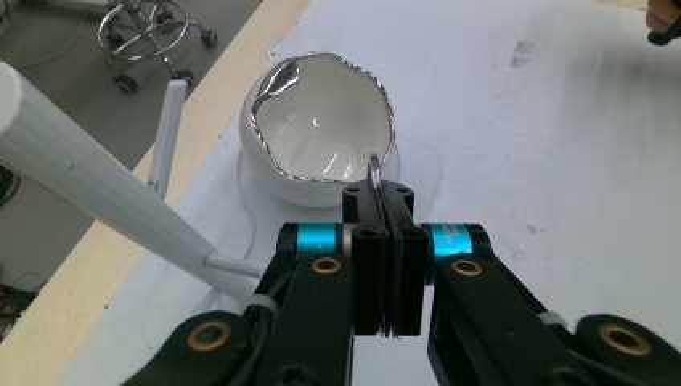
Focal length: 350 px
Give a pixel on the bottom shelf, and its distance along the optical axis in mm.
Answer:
I can't tell, because I don't see any bottom shelf.
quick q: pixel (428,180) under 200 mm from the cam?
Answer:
no
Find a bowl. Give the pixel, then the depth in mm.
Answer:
(322,137), 364 mm
